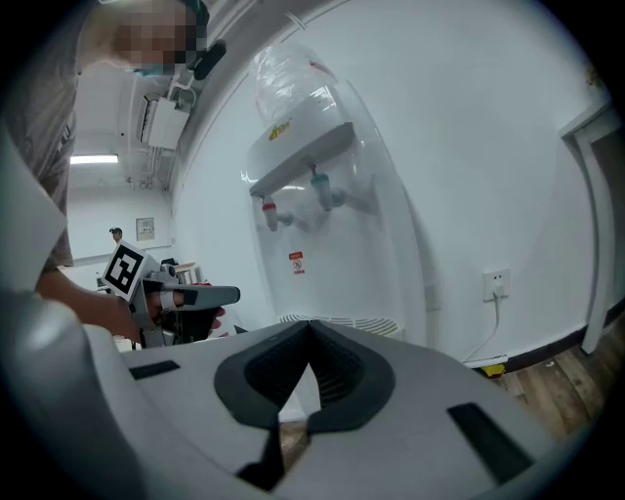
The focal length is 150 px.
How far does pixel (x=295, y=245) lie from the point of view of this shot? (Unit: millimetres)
286 millimeters or so.

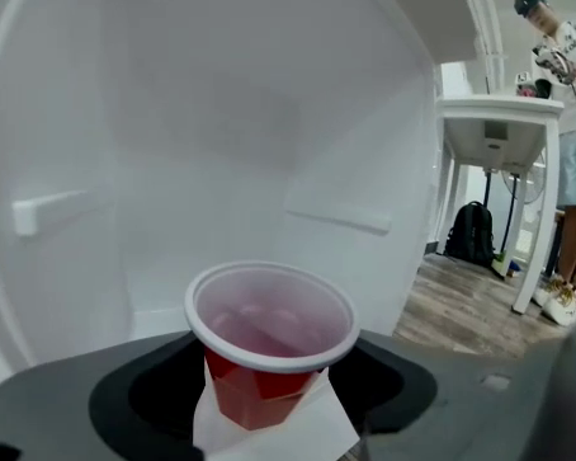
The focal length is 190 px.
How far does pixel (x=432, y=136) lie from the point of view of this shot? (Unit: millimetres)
132 millimeters or so.

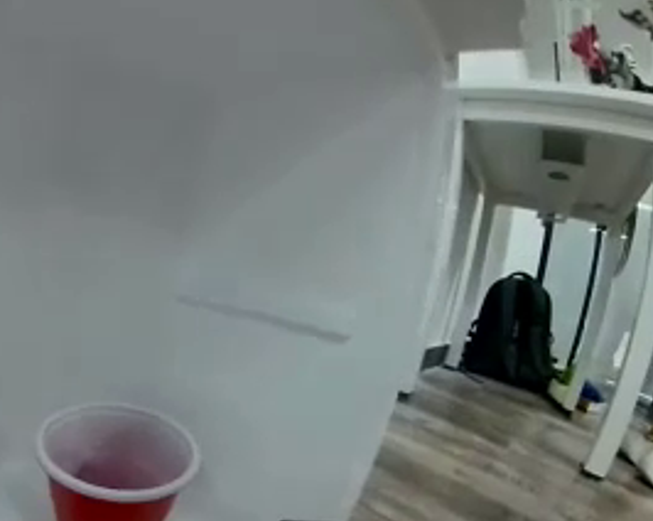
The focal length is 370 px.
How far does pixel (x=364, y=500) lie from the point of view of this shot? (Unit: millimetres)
425 millimeters or so.

